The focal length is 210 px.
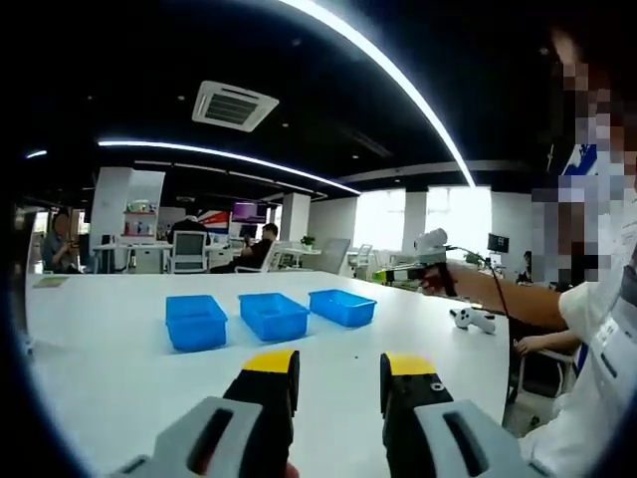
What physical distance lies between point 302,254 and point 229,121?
2.73 meters

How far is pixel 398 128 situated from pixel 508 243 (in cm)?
277.4

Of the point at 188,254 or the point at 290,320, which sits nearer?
the point at 290,320

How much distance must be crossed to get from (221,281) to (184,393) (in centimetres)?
75.1

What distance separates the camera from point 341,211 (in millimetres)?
5247

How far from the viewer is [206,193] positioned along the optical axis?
15.401 feet

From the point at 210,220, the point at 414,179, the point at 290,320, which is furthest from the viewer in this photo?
the point at 210,220

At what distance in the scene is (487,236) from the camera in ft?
10.68

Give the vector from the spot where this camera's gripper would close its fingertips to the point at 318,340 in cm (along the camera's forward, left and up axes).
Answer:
(30.2, 3.1, -12.5)

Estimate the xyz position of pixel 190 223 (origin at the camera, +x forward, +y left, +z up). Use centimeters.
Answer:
(214.6, 176.3, 41.6)

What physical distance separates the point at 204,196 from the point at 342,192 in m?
3.70

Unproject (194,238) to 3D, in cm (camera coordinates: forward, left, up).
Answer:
(213.5, 167.2, 22.6)

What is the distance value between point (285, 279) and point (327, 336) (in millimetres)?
681

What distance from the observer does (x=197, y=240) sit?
2168mm

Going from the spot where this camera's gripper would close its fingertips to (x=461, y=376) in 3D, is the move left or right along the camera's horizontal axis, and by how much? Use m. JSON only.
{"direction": "right", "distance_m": 0.223}

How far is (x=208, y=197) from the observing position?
474.9 centimetres

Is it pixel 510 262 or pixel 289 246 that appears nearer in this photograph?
pixel 510 262

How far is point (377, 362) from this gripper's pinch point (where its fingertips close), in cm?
27.2

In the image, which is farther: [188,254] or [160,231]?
[160,231]

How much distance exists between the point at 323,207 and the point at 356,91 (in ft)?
12.51

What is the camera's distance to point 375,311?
0.67 m

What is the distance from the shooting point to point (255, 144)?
123.22 inches

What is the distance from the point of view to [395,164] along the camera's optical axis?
3832 millimetres

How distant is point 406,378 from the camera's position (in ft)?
0.25

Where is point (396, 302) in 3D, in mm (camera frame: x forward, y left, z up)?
(786, -243, -174)

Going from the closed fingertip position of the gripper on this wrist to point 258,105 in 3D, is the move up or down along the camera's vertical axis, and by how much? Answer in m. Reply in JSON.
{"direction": "up", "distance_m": 1.742}

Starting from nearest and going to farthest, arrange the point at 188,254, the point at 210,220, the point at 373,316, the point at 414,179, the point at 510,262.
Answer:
the point at 373,316
the point at 188,254
the point at 510,262
the point at 414,179
the point at 210,220
